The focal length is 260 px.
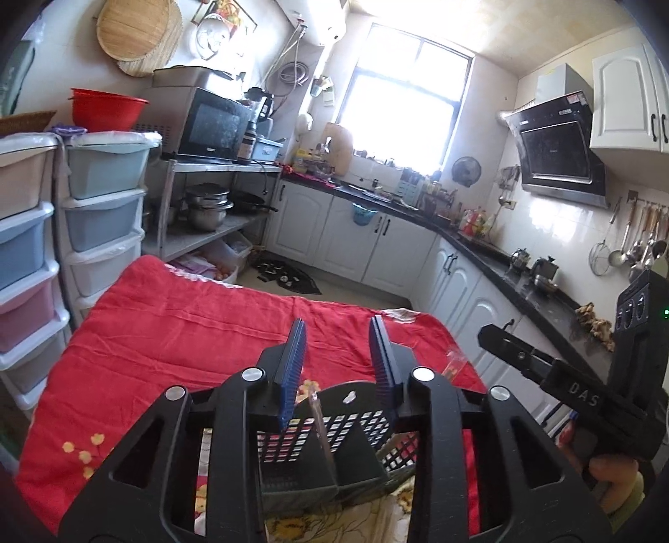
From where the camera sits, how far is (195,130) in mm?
745

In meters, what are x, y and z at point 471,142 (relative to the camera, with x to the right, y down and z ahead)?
(1.328, -1.202, 2.037)

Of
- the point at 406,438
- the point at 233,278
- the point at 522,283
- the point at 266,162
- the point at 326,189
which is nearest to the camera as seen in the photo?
the point at 406,438

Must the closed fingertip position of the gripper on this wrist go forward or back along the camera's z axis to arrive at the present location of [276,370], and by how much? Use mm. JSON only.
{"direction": "back", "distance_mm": 49}

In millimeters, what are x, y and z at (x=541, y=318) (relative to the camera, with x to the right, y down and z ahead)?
(620, 156, 574)

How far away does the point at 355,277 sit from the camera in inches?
80.61

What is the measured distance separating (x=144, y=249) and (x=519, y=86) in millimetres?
3392

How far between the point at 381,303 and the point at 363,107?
1.86m

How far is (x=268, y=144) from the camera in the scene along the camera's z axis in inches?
60.29

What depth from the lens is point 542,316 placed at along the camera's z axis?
569 mm

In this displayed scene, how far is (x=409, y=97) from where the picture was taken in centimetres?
207.7

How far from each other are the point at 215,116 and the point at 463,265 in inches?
54.68

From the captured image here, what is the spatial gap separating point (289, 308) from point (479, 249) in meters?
1.25

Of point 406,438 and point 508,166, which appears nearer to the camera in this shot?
point 406,438

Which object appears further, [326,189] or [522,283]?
[326,189]

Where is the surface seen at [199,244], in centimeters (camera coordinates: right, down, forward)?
(-61.2, -10.2, 106.3)

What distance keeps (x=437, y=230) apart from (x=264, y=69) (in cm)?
181.5

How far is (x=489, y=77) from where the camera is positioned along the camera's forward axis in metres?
1.77

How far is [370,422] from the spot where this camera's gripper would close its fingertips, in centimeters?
17.8

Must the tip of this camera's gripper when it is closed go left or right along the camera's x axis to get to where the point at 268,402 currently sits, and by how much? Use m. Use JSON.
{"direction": "left", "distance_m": 0.019}

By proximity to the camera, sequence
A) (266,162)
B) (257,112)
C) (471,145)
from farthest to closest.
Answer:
(471,145)
(266,162)
(257,112)

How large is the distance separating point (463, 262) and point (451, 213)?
105.7 cm

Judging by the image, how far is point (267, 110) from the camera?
1.24m

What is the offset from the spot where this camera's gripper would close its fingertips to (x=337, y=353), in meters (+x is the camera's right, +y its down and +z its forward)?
(0.007, 0.127, 0.332)

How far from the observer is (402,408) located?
69 mm

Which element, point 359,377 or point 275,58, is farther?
point 275,58

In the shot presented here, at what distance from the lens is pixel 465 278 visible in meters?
1.22
